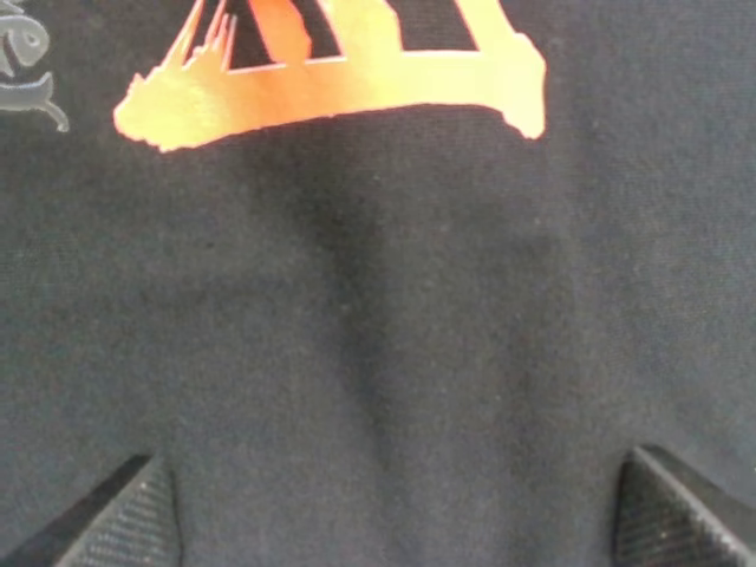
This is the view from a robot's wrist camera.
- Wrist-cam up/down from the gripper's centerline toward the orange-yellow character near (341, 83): Up.
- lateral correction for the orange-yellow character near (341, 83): Left by 8 mm.
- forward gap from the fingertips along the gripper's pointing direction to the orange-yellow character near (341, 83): 32 mm.
